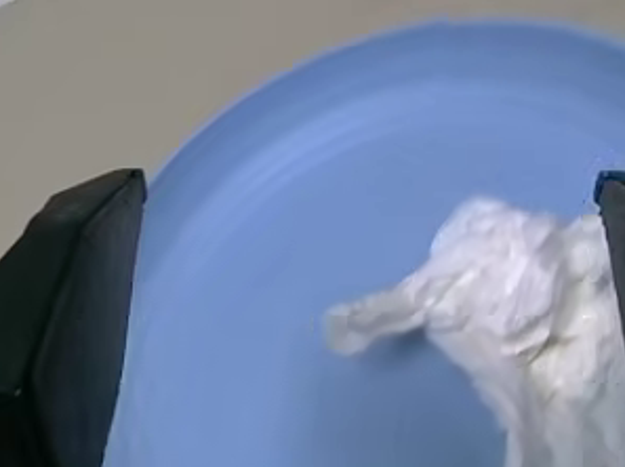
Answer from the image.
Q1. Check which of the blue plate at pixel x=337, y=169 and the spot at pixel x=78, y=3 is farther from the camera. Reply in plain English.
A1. The spot at pixel x=78, y=3 sits farther back.

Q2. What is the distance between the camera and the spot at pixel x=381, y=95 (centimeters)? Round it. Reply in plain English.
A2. Maybe 25 cm.

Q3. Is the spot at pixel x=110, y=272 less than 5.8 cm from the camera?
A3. nope

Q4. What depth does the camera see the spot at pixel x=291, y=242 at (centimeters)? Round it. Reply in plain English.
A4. 25 cm, roughly.

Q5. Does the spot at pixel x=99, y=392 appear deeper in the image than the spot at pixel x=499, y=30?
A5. nope

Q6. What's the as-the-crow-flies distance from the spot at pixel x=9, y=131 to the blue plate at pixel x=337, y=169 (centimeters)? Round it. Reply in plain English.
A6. That's roughly 21 cm.

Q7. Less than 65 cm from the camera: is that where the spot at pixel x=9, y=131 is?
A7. yep

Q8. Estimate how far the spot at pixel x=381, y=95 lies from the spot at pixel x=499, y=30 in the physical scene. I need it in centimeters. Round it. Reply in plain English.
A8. Approximately 4 cm.

